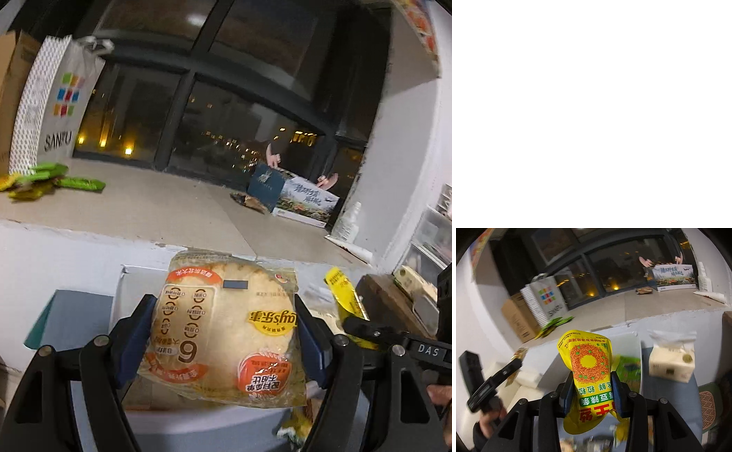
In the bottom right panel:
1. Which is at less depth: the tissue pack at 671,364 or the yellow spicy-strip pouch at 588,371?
Should be the yellow spicy-strip pouch.
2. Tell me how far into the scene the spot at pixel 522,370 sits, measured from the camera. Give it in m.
0.935 m, roughly.
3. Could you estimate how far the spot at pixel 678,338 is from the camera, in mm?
Around 172 mm.
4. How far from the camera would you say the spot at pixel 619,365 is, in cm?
Maybe 27.4 cm.
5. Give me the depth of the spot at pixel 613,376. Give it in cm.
The camera is 10.3 cm from the spot at pixel 613,376.
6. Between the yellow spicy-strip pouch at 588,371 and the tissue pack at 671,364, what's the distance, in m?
About 0.218 m apart.
